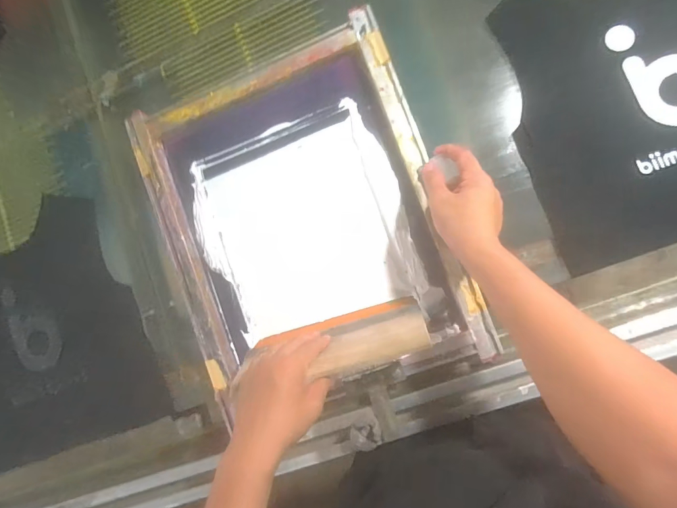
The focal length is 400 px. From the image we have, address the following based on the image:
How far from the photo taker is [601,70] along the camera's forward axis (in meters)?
0.524

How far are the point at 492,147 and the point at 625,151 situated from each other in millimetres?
165

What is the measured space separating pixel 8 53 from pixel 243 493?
0.893 meters

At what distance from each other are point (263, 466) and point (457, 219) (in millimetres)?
314

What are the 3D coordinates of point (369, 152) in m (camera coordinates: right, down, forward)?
(0.044, -0.144, 0.563)

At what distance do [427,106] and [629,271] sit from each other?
1008 millimetres

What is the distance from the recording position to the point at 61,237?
2.564ft

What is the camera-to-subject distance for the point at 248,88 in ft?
1.890

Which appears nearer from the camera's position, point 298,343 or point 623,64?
point 298,343

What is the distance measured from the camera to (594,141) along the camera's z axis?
1.723 ft

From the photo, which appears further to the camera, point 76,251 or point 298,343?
point 76,251

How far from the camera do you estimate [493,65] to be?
22.25 inches

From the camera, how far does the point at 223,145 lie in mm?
599

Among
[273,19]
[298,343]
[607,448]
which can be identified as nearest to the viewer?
[607,448]

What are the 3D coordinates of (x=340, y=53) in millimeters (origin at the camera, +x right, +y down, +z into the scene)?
(2, -279, 550)

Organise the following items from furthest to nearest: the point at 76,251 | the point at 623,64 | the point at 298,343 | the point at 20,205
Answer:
1. the point at 76,251
2. the point at 20,205
3. the point at 623,64
4. the point at 298,343

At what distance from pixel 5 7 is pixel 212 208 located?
625 millimetres

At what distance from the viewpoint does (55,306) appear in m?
0.770

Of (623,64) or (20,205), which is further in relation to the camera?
(20,205)

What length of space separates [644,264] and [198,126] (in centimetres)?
130.6

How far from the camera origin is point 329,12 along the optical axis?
1.973ft

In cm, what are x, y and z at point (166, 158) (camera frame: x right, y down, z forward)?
(-26.3, -14.6, 60.6)

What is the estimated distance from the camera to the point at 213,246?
593 millimetres
